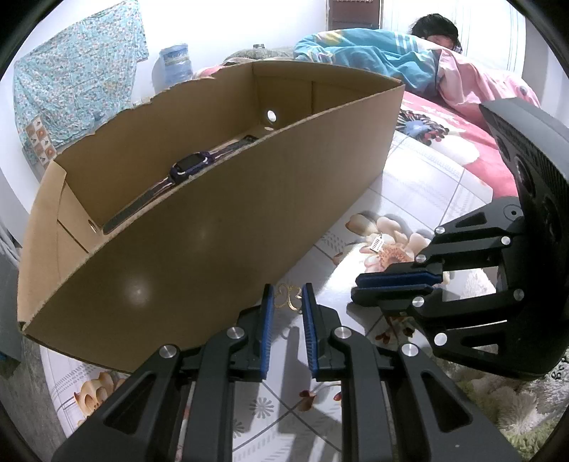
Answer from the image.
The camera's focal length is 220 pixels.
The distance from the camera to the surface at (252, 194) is 79mm.
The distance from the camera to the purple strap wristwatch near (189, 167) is 231mm.
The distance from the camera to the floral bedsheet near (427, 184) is 219mm.
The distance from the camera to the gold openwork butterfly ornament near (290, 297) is 152mm.
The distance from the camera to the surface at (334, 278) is 161mm.
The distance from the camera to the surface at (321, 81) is 205mm.
